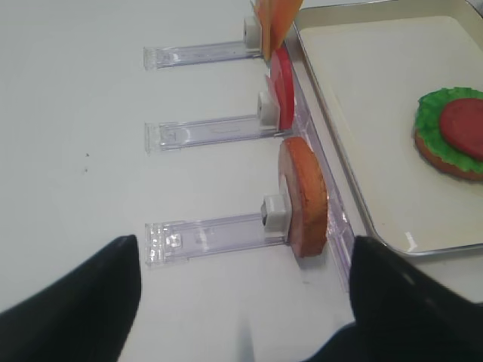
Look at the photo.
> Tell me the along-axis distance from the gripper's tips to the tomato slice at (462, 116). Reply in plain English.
Around 21.4 centimetres forward.
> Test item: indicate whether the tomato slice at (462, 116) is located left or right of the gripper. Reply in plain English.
That's right.
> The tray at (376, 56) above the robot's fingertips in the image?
Yes.
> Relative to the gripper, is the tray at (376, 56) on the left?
no
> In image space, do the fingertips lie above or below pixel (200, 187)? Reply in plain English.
The fingertips appear below pixel (200, 187) in the image.
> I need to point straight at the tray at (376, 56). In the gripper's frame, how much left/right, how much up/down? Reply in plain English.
You'd move 15.1 centimetres right and 3.1 centimetres up.
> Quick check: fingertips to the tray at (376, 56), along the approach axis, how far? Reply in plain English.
Looks like 32.4 centimetres.
